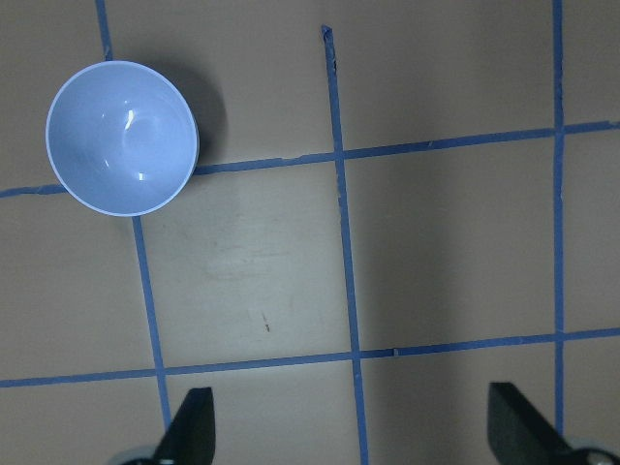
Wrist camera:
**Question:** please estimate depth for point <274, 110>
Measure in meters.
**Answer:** 0.496 meters

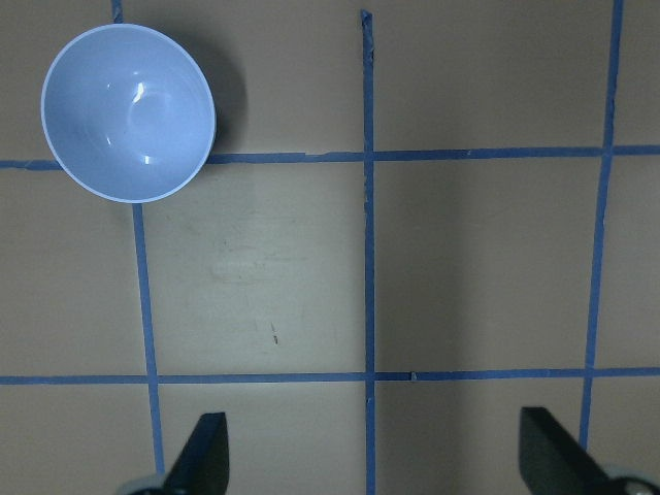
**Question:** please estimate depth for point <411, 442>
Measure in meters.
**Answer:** 0.542 meters

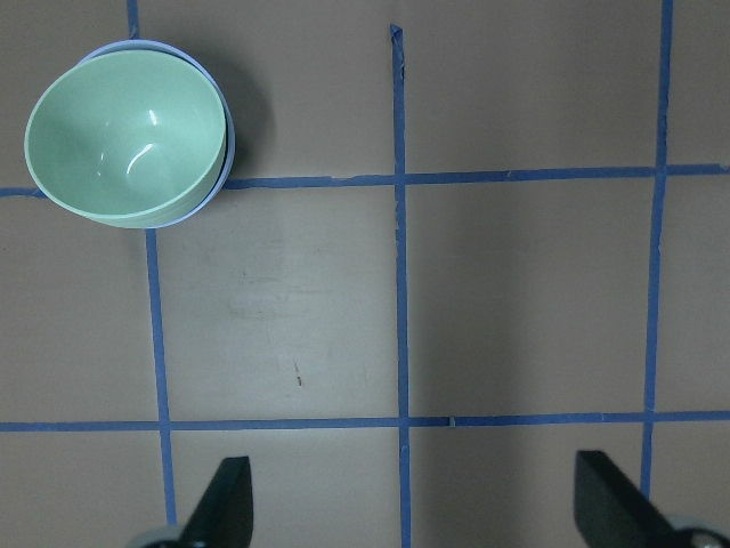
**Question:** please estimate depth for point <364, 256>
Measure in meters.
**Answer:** 0.506 meters

